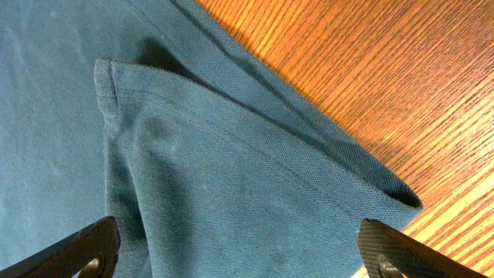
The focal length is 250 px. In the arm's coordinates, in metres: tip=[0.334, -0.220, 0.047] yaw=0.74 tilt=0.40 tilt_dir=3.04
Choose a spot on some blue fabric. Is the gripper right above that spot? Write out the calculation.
Blue fabric: at (242, 188)
Going straight down, the gripper lands at: (270, 184)
Error right in the image ≈ -0.017 m
Error up in the image ≈ -0.004 m
Image right, in the arm's axes = (cos(yaw), sin(yaw)) = (cos(0.74), sin(0.74)) = (0.738, 0.674)
Image up, in the arm's axes = (-sin(yaw), cos(yaw)) = (-0.674, 0.738)
Move = error right · image right + error up · image up = -0.017 · (0.738, 0.674) + (-0.004) · (-0.674, 0.738) = (-0.010, -0.014) m
New position = tip + move = (0.334, -0.220) + (-0.010, -0.014) = (0.324, -0.234) m
Distance to move = √((-0.010)² + (-0.014)²) = 0.017 m
Lined up (within 0.02 m)? 0.017 < 0.02, so yes
